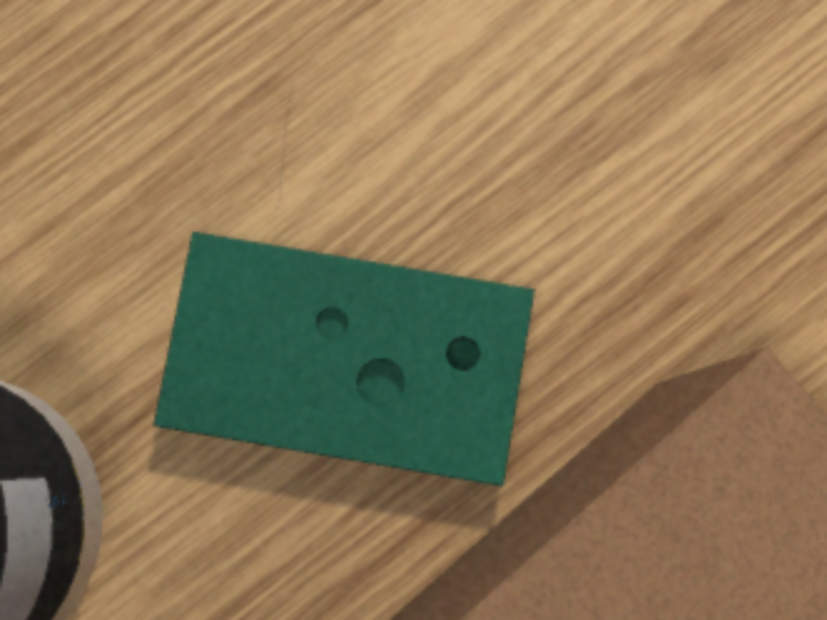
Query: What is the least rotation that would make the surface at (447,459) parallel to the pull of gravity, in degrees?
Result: 90
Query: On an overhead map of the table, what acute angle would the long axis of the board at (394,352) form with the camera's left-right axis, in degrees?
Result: 10
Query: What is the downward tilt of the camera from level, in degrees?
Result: 83
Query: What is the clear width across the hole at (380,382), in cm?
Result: 1
